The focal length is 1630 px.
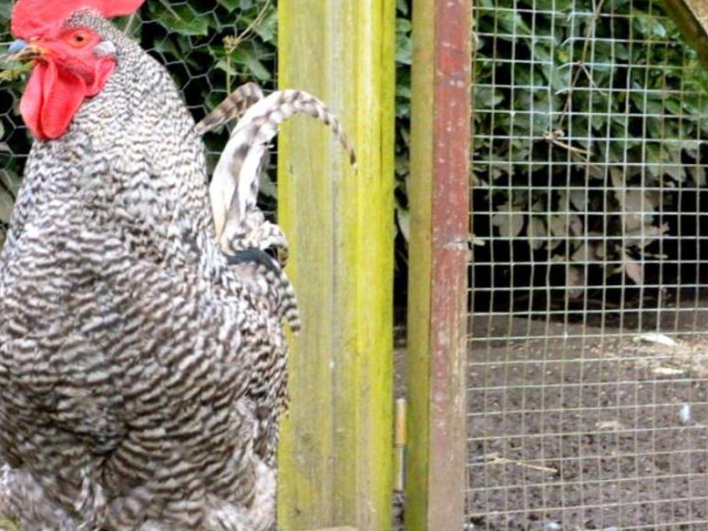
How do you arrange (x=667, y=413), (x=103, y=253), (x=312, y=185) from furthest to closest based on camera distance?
(x=667, y=413) → (x=312, y=185) → (x=103, y=253)

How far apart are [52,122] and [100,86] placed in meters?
0.12

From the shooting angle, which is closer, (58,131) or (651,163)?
(58,131)

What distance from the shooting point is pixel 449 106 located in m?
3.80

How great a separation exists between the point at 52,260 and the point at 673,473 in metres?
2.63

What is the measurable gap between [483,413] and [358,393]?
323 millimetres

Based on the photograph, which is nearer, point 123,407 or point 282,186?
point 123,407

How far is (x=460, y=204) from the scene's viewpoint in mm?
3822

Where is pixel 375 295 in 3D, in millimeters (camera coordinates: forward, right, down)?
(3933, 51, 72)

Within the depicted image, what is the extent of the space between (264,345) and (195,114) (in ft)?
6.53

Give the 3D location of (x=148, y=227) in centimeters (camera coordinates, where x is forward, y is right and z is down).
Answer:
(317, -40, -8)

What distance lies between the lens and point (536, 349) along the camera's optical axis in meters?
6.35

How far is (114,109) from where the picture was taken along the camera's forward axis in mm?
3205

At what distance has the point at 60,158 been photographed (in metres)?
3.19

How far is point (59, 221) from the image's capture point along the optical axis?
3146mm

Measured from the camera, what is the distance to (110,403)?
3.15 meters

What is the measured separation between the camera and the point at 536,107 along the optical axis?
6.08 meters

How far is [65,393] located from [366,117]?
1100 millimetres

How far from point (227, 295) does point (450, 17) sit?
90cm

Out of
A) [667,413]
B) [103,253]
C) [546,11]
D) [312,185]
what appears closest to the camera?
[103,253]

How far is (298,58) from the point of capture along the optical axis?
3914mm

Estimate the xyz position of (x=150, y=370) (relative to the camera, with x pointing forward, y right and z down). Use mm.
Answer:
(3143, -394, 204)
